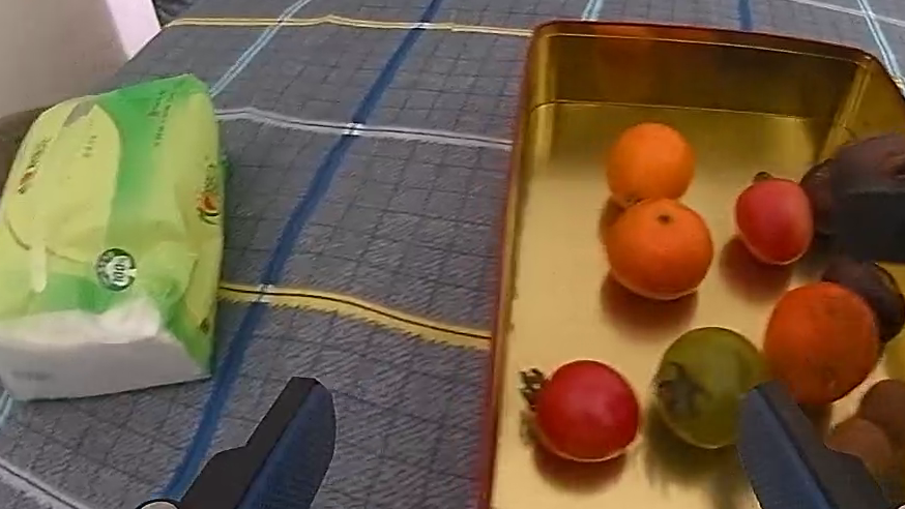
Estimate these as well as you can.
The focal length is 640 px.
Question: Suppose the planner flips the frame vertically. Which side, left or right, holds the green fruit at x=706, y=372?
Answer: right

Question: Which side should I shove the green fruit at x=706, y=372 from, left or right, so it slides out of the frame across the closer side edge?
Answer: left

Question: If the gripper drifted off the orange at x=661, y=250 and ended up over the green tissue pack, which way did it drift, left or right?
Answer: left

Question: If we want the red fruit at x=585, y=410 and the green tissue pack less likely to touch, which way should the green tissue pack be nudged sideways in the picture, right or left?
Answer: left

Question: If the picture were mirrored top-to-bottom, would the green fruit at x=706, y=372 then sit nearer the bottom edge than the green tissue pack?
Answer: no

